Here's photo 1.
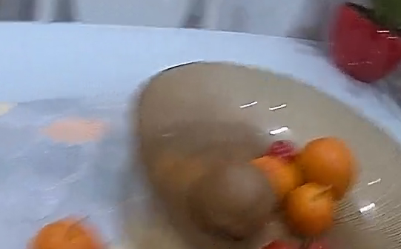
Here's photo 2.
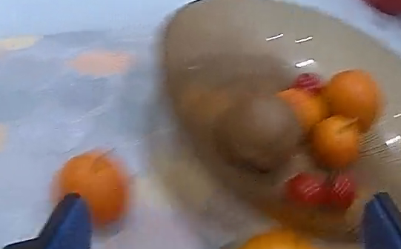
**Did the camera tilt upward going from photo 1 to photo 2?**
no

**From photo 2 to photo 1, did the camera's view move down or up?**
up

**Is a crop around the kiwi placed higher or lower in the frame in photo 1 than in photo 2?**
lower

